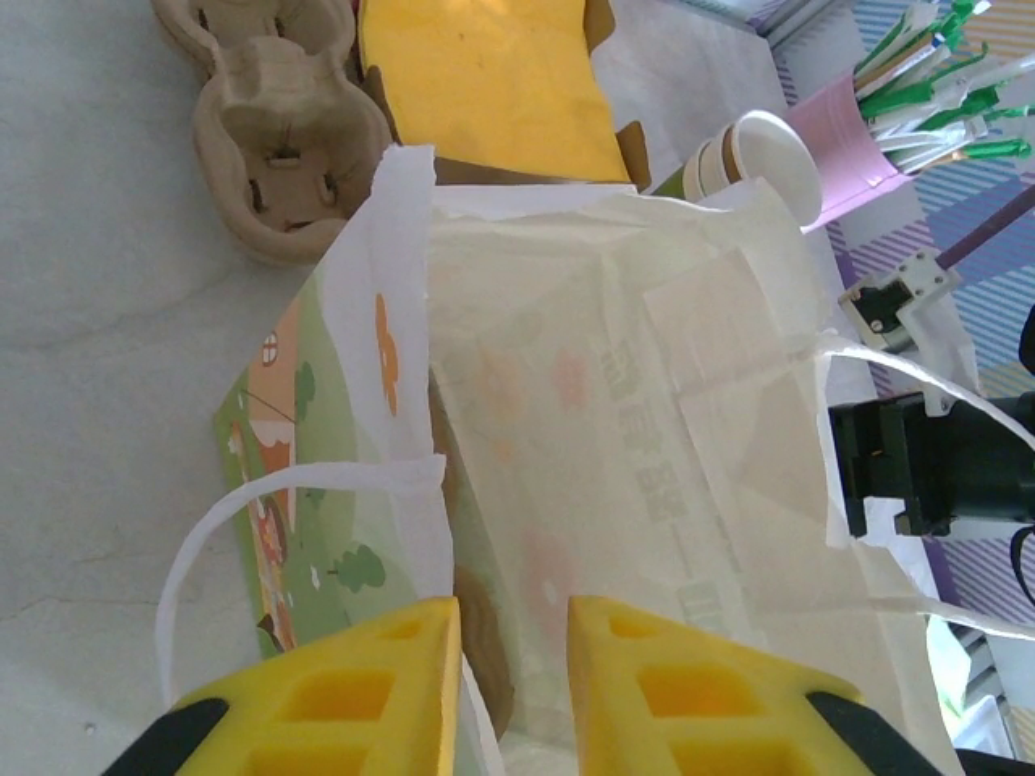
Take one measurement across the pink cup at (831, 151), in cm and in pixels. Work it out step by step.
True size ≈ 9.8 cm
Opposite edges: (803, 102), (861, 205)
Size in pixels = √((861 − 803)² + (205 − 102)²) = 118 px
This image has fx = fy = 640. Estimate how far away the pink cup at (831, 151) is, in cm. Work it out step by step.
Distance = focal length × true size ÷ size in pixels = 640 × 9.8 ÷ 118 = 53.2 cm
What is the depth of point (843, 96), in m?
0.487
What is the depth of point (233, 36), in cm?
37.0
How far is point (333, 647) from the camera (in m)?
0.074
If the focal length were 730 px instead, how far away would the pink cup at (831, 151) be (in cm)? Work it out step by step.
Distance = focal length × true size ÷ size in pixels = 730 × 9.8 ÷ 118 = 60.6 cm
